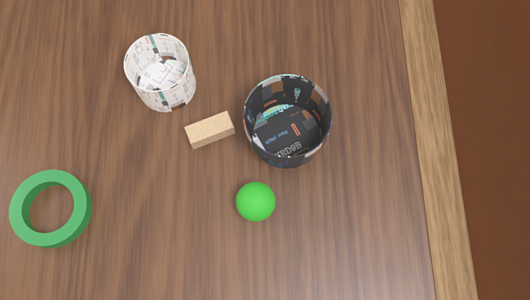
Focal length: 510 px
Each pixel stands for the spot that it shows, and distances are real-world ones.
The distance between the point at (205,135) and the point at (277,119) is 11.5 centimetres.
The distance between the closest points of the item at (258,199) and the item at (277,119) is 3.1 centimetres.
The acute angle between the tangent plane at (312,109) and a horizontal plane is 79 degrees.
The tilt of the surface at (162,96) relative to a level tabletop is 89 degrees.
